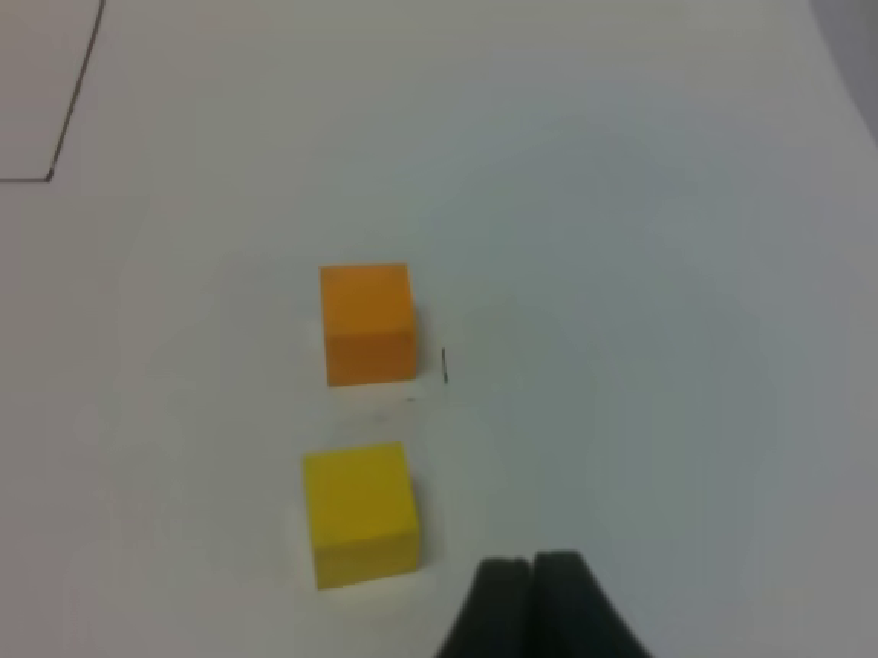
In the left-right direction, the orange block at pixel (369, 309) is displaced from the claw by 4.9 centimeters left.
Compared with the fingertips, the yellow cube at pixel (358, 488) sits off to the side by 4.8 centimeters left.
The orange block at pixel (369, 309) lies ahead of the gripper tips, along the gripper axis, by 30.0 centimeters.
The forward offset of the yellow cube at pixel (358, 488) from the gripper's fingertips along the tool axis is 22.2 centimeters.
